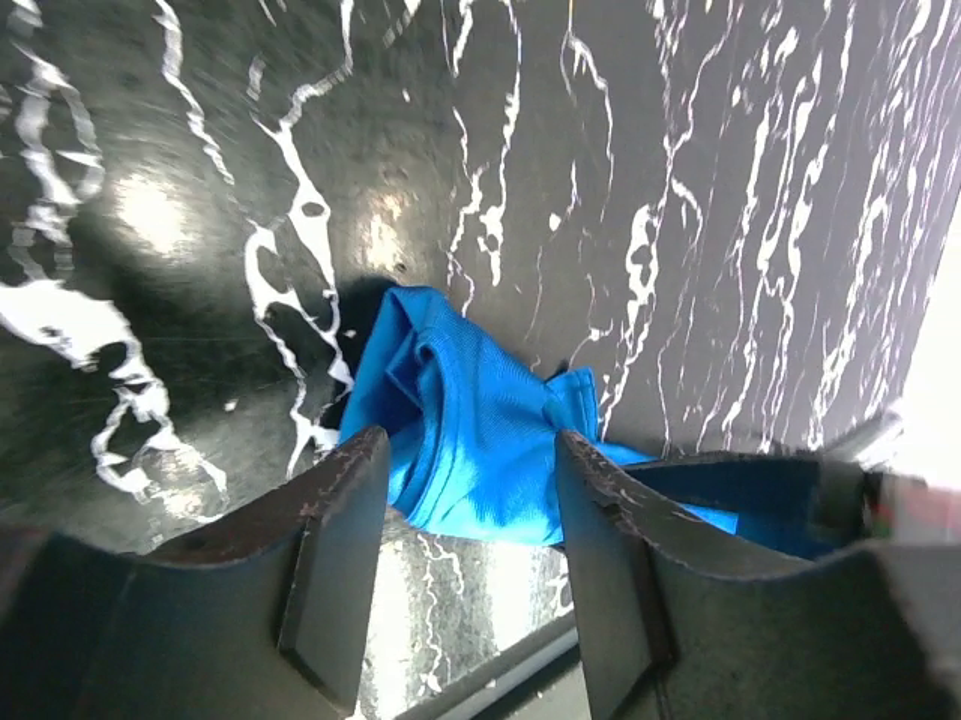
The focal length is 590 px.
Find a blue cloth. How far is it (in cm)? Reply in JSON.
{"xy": [472, 420], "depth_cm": 17.9}
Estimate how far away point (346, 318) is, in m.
0.174
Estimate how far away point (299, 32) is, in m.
0.144
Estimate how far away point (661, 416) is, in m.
0.313
